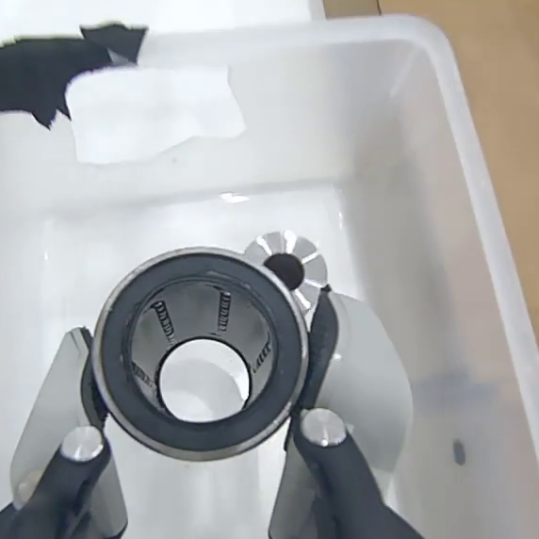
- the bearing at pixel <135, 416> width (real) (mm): 51
